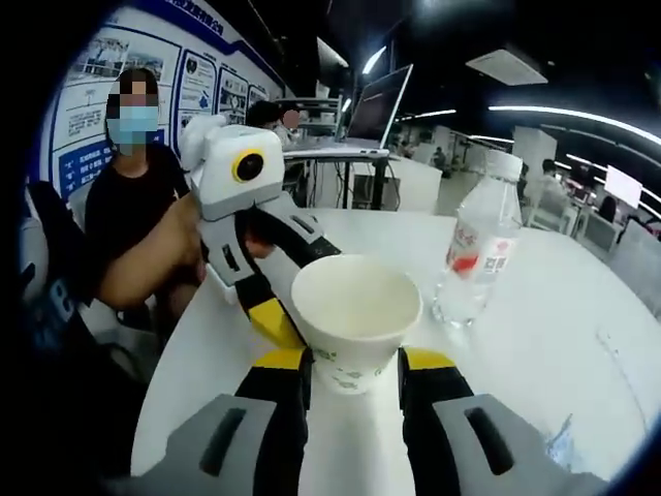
**nearer the camera? the spot at x=335, y=166 or the spot at x=537, y=237**
the spot at x=537, y=237

**please estimate depth for the spot at x=301, y=371**
Maybe 3.4 inches.

**how much further is the spot at x=527, y=254 than the spot at x=469, y=328 from the cam**
About 7.3 inches further away.

